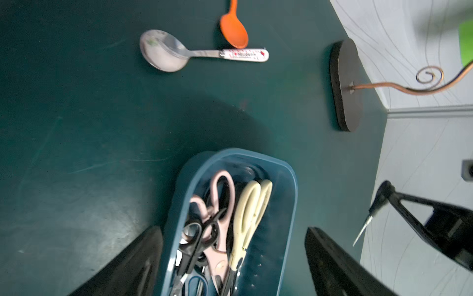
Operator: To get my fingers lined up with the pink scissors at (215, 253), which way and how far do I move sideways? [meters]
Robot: left 0.023 m
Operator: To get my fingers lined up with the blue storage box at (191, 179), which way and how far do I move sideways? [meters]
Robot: left 0.036 m
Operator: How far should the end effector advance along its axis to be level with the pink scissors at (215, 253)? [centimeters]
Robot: about 6.3 cm
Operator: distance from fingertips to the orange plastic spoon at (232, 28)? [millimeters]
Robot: about 222 mm
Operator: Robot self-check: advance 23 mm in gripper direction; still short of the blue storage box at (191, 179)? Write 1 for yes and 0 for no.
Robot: 1
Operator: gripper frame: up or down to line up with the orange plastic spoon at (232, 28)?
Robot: up
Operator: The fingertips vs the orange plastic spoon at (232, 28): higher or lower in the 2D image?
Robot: lower
